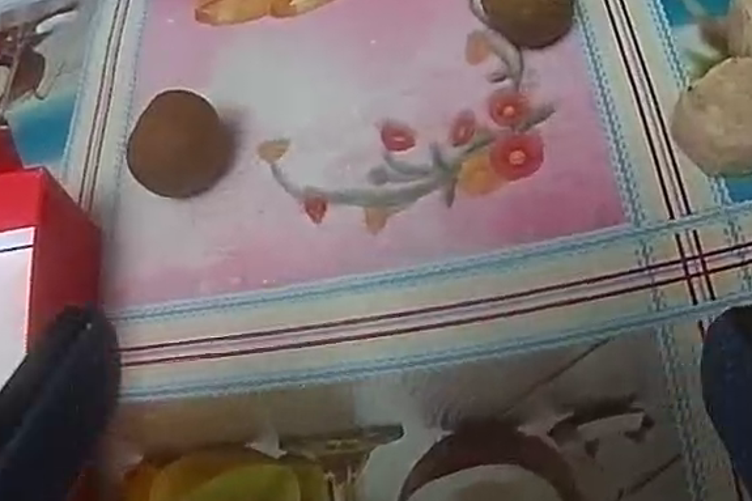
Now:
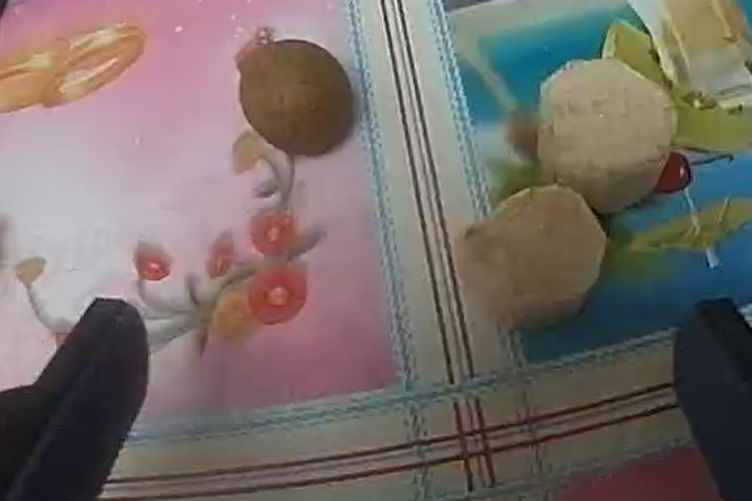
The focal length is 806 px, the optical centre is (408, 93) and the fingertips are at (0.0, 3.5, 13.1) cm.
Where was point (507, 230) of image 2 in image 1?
[717, 92]
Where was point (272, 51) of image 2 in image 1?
out of view
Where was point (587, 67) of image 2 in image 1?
out of view
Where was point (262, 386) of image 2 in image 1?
[506, 229]
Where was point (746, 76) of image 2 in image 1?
out of view
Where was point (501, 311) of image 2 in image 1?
[709, 163]
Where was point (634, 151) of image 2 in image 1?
out of view
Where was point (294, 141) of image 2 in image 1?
[526, 36]
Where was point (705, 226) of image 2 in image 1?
out of view
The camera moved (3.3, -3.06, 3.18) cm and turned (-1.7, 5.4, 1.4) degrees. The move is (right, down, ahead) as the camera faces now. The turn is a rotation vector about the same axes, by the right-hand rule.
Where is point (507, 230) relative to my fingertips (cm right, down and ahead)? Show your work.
In image 1: (717, 92)
Lens distortion: large, but it mostly cancels out here
Corrected for the turn = (717, 92) rotated by (1.7, -5.4, -1.4) degrees = (632, 62)
Disparity in y = 62 - 230 = -168 px
Pixels from centre = 62 - 93 = -31 px
Depth = (focal length × move down - pixels from centre × move ahead) / disparity = (806 × (-3.06) - (-31) × 3.18) / (-168) = (-2466.36 - (-98.58)) / (-168) = -2367.78 / (-168) = 14.1 cm
Right of the camera = (x - centre x) × depth / focal length = (507 - 408) × 14.1 / 806 = 1.7 cm
Down from the camera = (y - centre y) × depth / focal length = (230 - 93) × 14.1 / 806 = 2.4 cm
From the fingertips = (right, down, depth) - fingertips = (1.7, 2.4, 14.1) - (0.0, 3.5, 13.1) = (1.7, -1.1, 1.0) cm
Between the fingers? maybe
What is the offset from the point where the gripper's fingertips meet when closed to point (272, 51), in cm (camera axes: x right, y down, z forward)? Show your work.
In image 1: out of view, so can't triangulate
Estimated depth ≈ 16.1 cm
Right of the camera = (x - centre x) × depth / focal length = (272 - 408) × 16.1 / 806 = -2.7 cm
Down from the camera = (y - centre y) × depth / focal length = (51 - 93) × 16.1 / 806 = -0.8 cm
From the fingertips = (right, down, depth) - fingertips = (-2.7, -0.8, 16.1) - (0.0, 3.5, 13.1) = (-2.7, -4.3, 3.0) cm
Between the fingers? no
